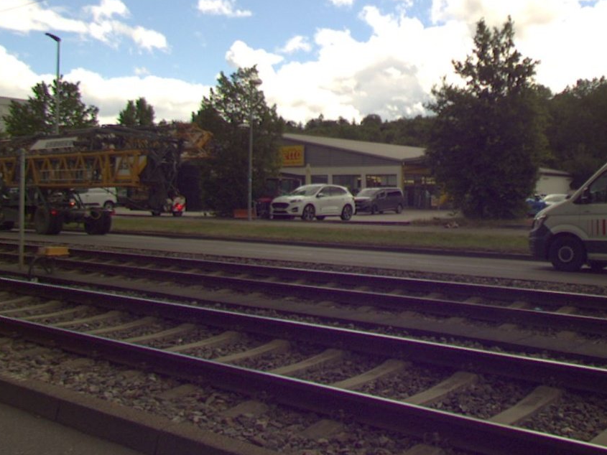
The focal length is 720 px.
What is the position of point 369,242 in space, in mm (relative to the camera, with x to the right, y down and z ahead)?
(1996, 434, 21188)

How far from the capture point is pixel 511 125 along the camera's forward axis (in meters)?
24.5

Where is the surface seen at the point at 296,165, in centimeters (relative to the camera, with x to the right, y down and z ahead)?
(-52, -584, 6873)

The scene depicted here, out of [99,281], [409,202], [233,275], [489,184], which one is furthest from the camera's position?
[409,202]

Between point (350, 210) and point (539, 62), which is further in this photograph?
point (350, 210)

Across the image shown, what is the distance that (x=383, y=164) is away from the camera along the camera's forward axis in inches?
2458

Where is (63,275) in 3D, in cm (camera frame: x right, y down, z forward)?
(-366, 69, 1168)

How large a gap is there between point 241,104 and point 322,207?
6.67 metres

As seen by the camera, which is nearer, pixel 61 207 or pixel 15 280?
pixel 15 280

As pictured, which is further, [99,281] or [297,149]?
[297,149]

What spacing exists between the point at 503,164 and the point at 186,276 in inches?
617

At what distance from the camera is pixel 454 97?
2521 cm

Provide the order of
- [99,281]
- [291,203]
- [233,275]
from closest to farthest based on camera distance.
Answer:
[99,281]
[233,275]
[291,203]

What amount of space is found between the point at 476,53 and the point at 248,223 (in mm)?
12174

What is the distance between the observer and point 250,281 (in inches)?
468

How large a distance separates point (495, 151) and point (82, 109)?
102 feet

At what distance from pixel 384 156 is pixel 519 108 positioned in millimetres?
42831

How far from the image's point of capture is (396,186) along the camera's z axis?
61.4 metres

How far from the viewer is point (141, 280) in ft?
38.4

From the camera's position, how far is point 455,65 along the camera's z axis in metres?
26.0

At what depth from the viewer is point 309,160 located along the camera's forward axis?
67.9m

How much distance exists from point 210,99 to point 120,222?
1067 centimetres

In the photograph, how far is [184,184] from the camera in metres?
23.2
